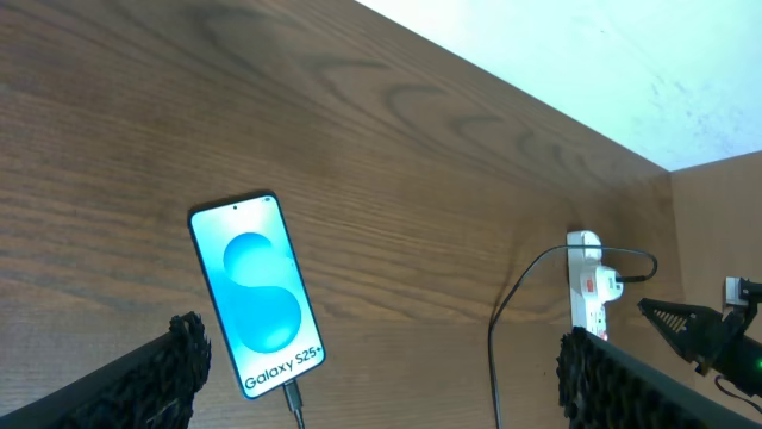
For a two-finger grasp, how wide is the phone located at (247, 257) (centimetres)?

7.3 cm.

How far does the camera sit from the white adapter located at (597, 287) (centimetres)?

53.6 cm.

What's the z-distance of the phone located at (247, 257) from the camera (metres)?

0.319 m.

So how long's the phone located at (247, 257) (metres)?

0.160 m.

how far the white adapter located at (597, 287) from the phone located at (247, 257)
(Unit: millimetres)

468 mm.

